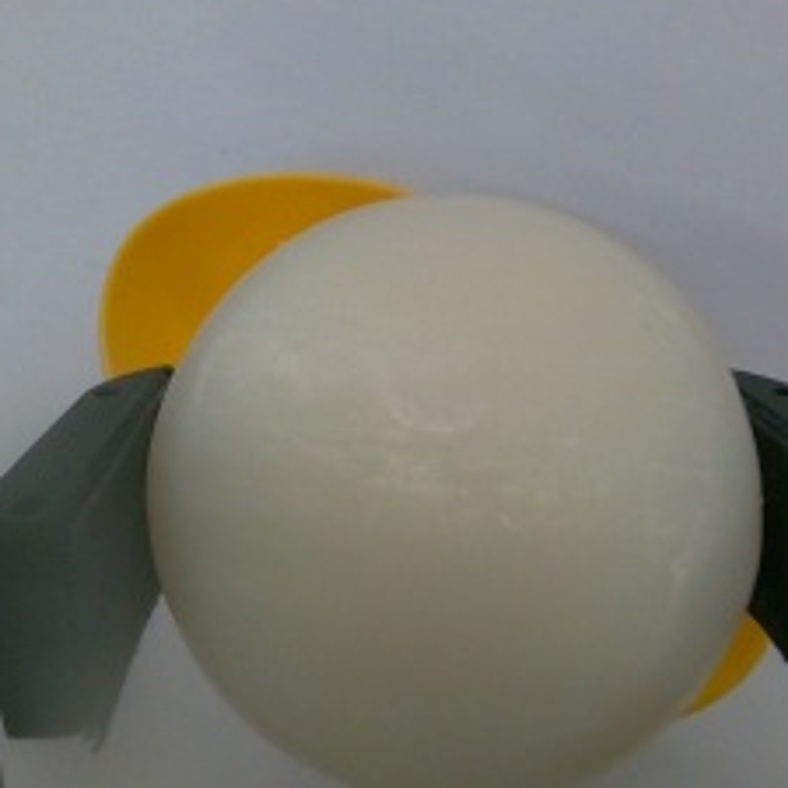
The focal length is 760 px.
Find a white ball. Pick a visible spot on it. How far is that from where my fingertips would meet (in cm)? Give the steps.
Where the fingertips would meet: pixel (430, 411), depth ≈ 11.2 cm
White ball: pixel (457, 523), depth ≈ 7.0 cm
Ahead = object depth - fingertip depth = 7.0 - 11.2 = -4.2 cm
Right of the fingertips ≈ -0.1 cm
Down from the fingertips ≈ 0.8 cm
Straight-line distance = sqrt(ahead^2 + right^2 + down^2) = sqrt((-4.2)^2 + (-0.1)^2 + 0.8^2) = 4.3 cm
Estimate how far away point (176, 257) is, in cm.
15.3
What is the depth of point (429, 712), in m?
0.070
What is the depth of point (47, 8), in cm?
23.6
